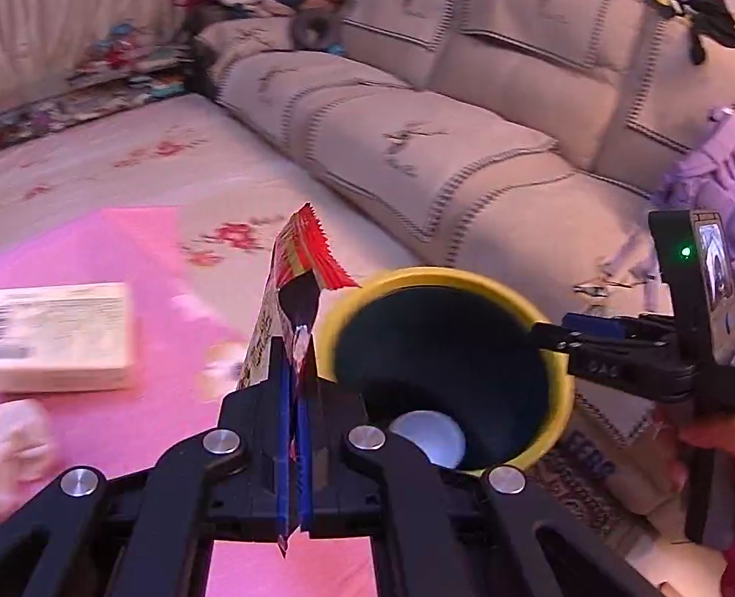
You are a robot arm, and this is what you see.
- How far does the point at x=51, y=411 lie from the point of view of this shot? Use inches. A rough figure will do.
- Around 10 in
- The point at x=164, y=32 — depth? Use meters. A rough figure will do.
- Around 2.11 m
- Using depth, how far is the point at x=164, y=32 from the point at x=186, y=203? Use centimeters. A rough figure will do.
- Around 160 cm
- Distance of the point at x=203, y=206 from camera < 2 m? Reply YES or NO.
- YES
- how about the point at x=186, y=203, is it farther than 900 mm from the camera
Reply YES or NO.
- YES
